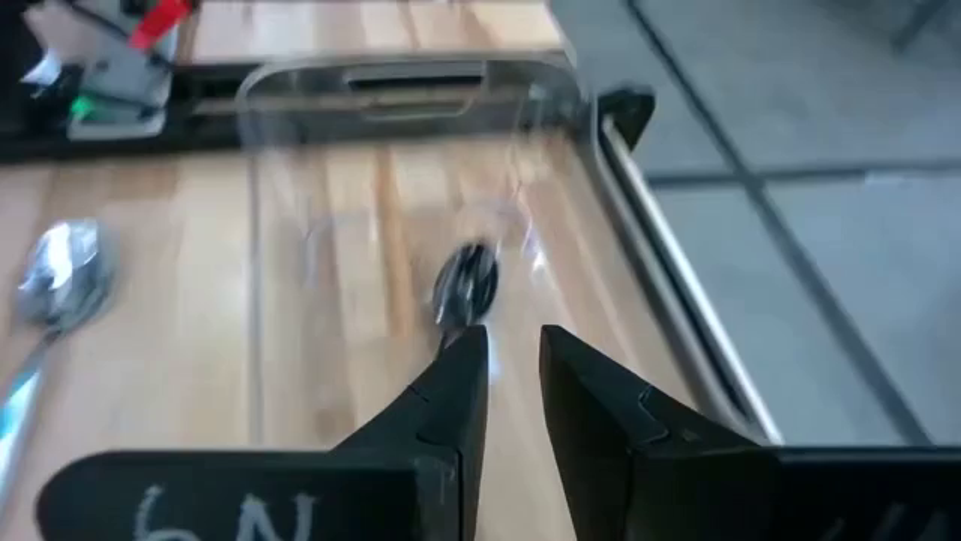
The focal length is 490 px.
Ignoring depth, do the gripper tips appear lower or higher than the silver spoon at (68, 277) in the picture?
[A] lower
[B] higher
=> [A]
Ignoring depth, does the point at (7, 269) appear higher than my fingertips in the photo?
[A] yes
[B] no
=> [A]
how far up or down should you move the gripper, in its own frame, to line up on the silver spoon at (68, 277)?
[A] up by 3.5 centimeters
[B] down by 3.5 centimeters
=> [B]
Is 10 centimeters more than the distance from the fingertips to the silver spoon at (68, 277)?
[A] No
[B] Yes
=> [A]
